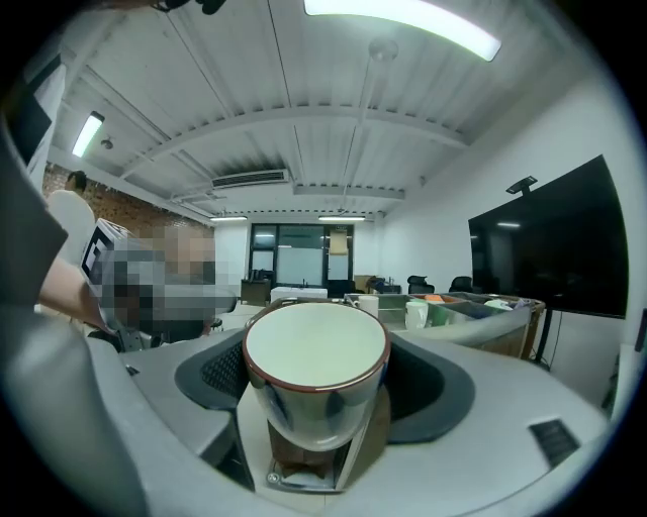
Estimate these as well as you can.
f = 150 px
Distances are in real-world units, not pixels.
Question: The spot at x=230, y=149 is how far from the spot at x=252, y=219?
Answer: 10.3 ft.

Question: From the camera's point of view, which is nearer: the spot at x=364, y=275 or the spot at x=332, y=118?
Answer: The spot at x=332, y=118.

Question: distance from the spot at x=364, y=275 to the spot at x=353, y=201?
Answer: 7.0 ft.

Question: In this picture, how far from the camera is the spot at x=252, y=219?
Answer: 15.9 ft.

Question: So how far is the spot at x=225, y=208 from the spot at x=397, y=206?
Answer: 16.1 ft.

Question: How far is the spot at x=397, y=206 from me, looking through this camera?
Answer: 11.0 ft.

